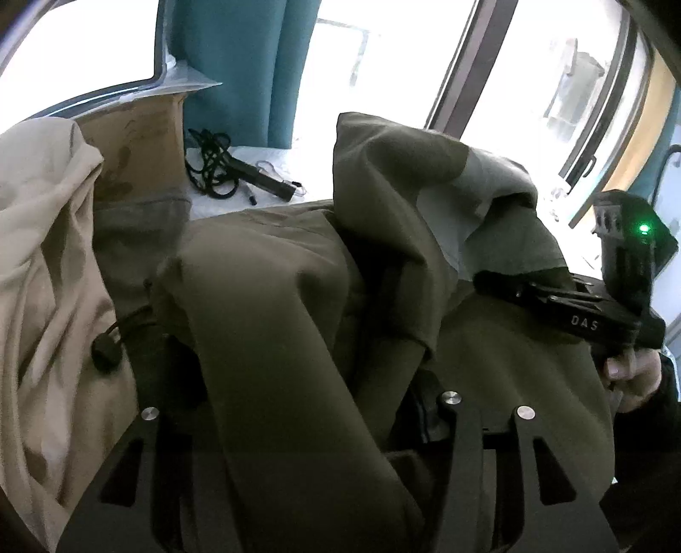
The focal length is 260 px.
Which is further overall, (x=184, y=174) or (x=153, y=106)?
(x=184, y=174)

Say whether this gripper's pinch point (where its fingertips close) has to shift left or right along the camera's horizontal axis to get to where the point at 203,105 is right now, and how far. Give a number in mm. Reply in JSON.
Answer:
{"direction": "left", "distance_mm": 184}

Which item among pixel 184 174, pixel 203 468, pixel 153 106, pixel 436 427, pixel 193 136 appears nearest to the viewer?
pixel 203 468

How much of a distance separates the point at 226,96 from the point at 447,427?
0.400 metres

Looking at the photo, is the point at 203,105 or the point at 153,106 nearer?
the point at 153,106

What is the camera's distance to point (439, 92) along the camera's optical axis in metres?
0.440

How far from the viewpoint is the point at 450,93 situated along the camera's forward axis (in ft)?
1.386

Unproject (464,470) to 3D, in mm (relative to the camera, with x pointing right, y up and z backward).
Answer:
(29, -44, -43)

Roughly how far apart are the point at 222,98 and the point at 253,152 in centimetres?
10.6

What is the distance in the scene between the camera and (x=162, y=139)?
18.0 centimetres

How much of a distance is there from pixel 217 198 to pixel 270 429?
0.282 m

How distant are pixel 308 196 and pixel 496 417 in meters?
0.307

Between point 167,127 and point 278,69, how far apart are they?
17.4 cm

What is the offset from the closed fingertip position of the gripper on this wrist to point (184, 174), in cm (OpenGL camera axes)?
(-16.5, 14.8, -10.3)

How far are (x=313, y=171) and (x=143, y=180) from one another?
0.239 meters

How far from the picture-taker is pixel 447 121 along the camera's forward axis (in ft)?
1.521

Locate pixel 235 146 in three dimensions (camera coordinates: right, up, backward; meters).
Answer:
(-0.159, 0.207, -0.354)

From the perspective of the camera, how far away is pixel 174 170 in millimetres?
216

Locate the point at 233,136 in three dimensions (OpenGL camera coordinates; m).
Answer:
(-0.155, 0.214, -0.333)

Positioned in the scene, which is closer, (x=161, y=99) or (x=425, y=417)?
(x=425, y=417)

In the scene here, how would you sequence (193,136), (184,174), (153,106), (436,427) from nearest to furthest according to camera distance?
1. (436,427)
2. (153,106)
3. (184,174)
4. (193,136)

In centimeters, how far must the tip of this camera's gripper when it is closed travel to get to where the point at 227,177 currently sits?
25.9

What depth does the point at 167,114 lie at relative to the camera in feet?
0.542

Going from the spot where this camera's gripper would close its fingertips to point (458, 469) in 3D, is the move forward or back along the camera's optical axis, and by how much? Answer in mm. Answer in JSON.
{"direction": "back", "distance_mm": 87}

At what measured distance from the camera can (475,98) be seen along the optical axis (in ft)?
1.385

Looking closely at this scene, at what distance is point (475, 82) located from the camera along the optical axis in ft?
1.274

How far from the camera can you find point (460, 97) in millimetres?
417
